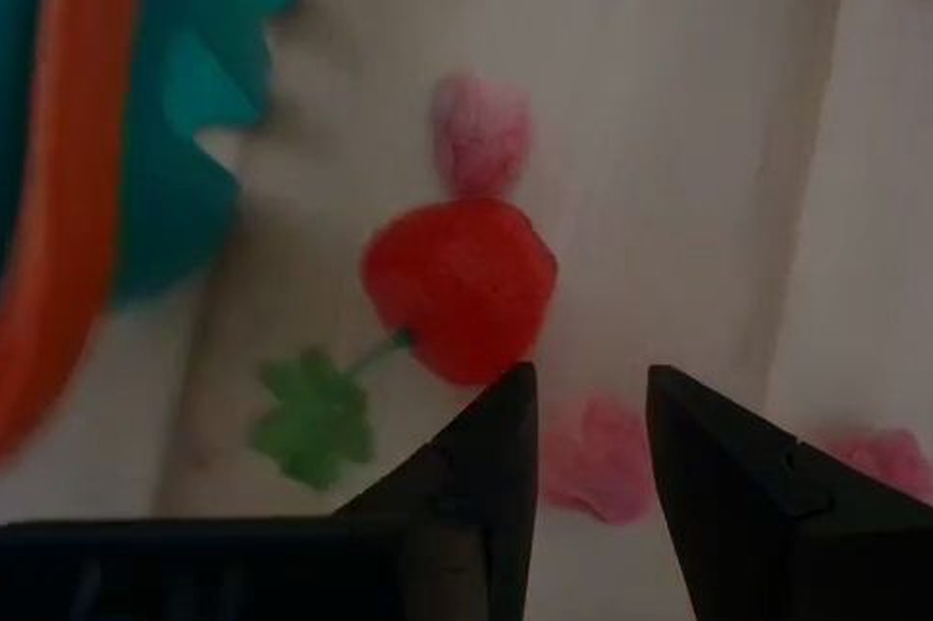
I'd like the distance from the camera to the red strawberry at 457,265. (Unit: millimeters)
Around 120 millimeters.

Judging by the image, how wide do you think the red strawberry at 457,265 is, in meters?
Around 0.04 meters.

